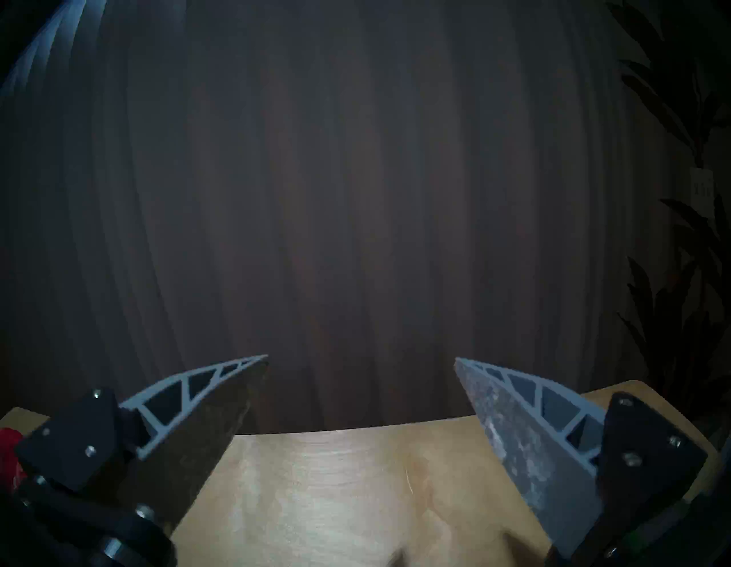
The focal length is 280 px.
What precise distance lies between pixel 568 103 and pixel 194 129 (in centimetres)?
108.2

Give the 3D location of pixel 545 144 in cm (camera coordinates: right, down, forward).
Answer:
(51.3, -38.0, 69.8)

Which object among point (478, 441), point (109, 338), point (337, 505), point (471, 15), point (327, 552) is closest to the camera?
point (327, 552)

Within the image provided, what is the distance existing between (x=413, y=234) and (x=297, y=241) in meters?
0.338

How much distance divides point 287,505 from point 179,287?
2.725ft

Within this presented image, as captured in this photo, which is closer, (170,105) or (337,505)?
(337,505)

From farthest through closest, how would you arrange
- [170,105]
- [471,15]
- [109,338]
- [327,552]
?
[109,338] > [170,105] > [471,15] > [327,552]

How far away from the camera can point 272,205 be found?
787 mm

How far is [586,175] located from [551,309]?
416 mm

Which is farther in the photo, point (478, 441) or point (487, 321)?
point (487, 321)

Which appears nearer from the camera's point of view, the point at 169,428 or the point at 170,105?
the point at 169,428

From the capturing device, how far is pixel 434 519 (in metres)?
0.214

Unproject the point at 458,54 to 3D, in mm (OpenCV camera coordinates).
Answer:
(260, -609, 657)

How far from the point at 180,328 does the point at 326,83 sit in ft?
2.924

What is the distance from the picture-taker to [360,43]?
670 mm

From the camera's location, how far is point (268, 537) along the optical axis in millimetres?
210

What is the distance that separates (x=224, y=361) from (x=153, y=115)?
32.66 inches

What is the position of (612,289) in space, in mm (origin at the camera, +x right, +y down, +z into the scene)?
(817, 28, 786)

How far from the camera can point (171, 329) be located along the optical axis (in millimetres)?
887

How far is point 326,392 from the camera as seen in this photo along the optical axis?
95.6cm

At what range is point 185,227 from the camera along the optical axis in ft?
2.661

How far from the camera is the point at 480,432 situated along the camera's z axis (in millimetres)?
303

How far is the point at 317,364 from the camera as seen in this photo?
36.55 inches
